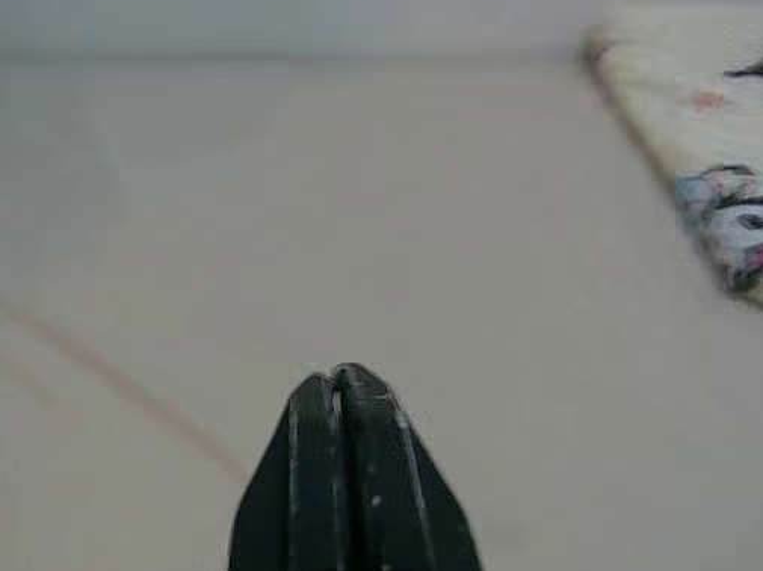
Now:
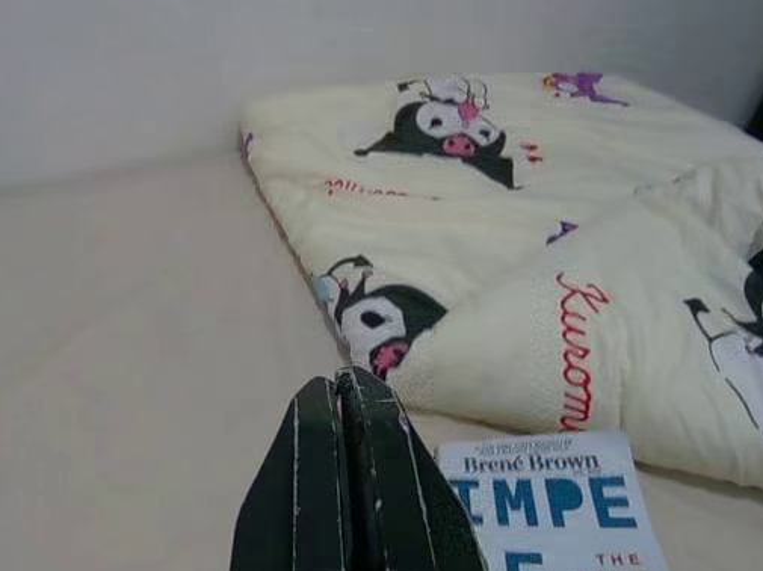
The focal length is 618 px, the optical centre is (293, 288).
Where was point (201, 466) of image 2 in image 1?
[565, 312]
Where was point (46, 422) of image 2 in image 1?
[421, 248]
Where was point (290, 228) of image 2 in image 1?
[651, 133]
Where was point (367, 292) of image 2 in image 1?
[746, 198]
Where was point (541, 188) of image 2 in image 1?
out of view
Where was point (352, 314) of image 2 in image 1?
[726, 215]
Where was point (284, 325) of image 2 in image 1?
[640, 218]
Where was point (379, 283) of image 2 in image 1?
[761, 192]
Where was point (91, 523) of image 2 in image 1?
[469, 331]
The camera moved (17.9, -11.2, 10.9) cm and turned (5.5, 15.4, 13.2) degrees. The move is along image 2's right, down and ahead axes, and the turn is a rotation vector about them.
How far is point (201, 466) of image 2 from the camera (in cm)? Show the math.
Same point in image 1: (565, 312)
Lens distortion: small
Without the rotation = (565, 312) rotated by (-5.5, -15.4, -13.2) degrees = (391, 327)
Shift in x = 391 - 201 = 190 px
Pixels from centre = 391 - 293 = 98 px
Depth = (focal length * move right - pixels from centre * move ahead) / shift = (618 * 17.9 - 98 * 10.9) / 190 = (11062.2 - 1068.2) / 190 = 9994 / 190 = 52.6 cm
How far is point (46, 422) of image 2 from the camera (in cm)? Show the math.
Same point in image 1: (421, 248)
Lens distortion: small
Without the rotation = (421, 248) rotated by (-5.5, -15.4, -13.2) degrees = (249, 299)
Shift in x = 249 - 46 = 203 px
Pixels from centre = 249 - 293 = -44 px
Depth = (focal length * move right - pixels from centre * move ahead) / shift = (618 * 17.9 - (-44) * 10.9) / 203 = (11062.2 - (-479.6)) / 203 = 11541.8 / 203 = 56.9 cm
